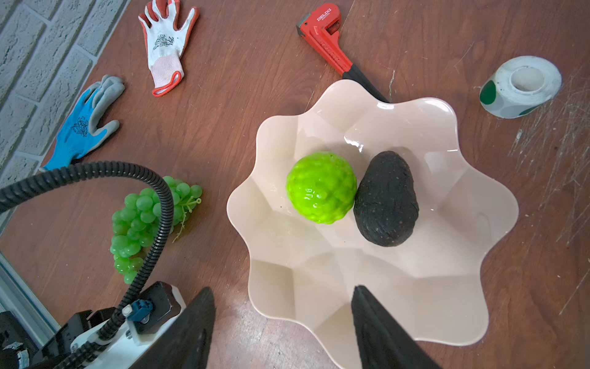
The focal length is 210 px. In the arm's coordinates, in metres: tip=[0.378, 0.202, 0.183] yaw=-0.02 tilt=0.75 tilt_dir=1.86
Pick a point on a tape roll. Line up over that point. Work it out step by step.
Tape roll: pixel (523, 85)
Where the gripper would land: (318, 257)
Offset right in the picture ≈ 0.223 m
Offset up in the picture ≈ 0.167 m
Picture right, in the arm's axes = (cos(yaw), sin(yaw)) = (cos(-0.02), sin(-0.02)) = (1.000, -0.020)
Picture up, in the arm's axes = (-sin(yaw), cos(yaw)) = (0.020, 1.000)
Move = offset right × picture right + offset up × picture up = 0.223 × (1.000, -0.020) + 0.167 × (0.020, 1.000) = (0.226, 0.163) m
Target = tip + move = (0.378, 0.202) + (0.226, 0.163) = (0.604, 0.365) m
Length of the move = √(0.226² + 0.163²) = 0.279 m
Already lined up (within 0.02 m)? 0.279 ≥ 0.02, so no
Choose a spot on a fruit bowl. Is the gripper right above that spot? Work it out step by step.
Fruit bowl: pixel (310, 260)
Where the gripper would land: (318, 257)
Offset right in the picture ≈ -0.010 m
Offset up in the picture ≈ -0.003 m
Picture right, in the arm's axes = (cos(yaw), sin(yaw)) = (cos(-0.02), sin(-0.02)) = (1.000, -0.020)
Picture up, in the arm's axes = (-sin(yaw), cos(yaw)) = (0.020, 1.000)
Move = offset right × picture right + offset up × picture up = -0.010 × (1.000, -0.020) + (-0.003) × (0.020, 1.000) = (-0.010, -0.003) m
Target = tip + move = (0.378, 0.202) + (-0.010, -0.003) = (0.368, 0.199) m
Length of the move = √((-0.010)² + (-0.003)²) = 0.010 m
Lined up (within 0.02 m)? 0.010 < 0.02, so yes
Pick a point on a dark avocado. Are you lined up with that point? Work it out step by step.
Dark avocado: pixel (386, 204)
Where the gripper would land: (318, 257)
Offset right in the picture ≈ 0.071 m
Offset up in the picture ≈ 0.051 m
Picture right, in the arm's axes = (cos(yaw), sin(yaw)) = (cos(-0.02), sin(-0.02)) = (1.000, -0.020)
Picture up, in the arm's axes = (-sin(yaw), cos(yaw)) = (0.020, 1.000)
Move = offset right × picture right + offset up × picture up = 0.071 × (1.000, -0.020) + 0.051 × (0.020, 1.000) = (0.072, 0.050) m
Target = tip + move = (0.378, 0.202) + (0.072, 0.050) = (0.450, 0.252) m
Length of the move = √(0.072² + 0.050²) = 0.088 m
Lined up (within 0.02 m)? 0.088 ≥ 0.02, so no
